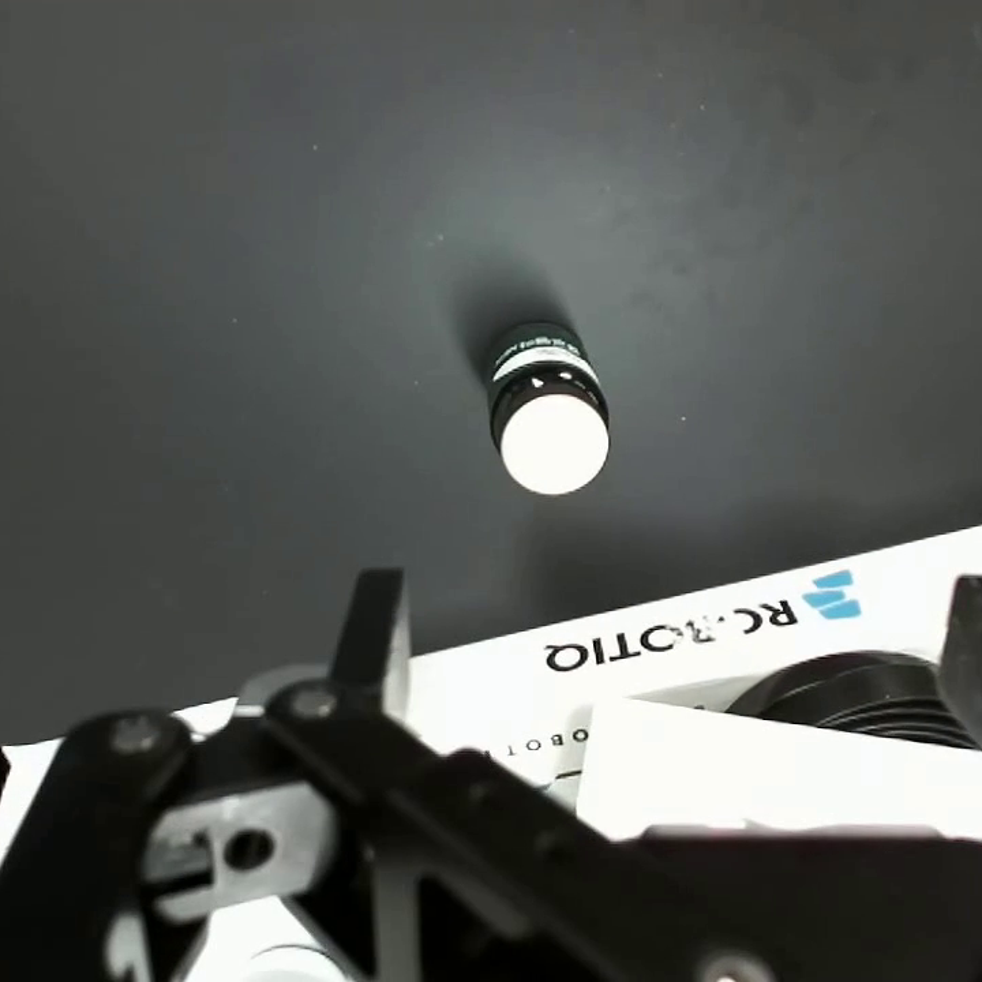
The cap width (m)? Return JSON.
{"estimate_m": 0.055}

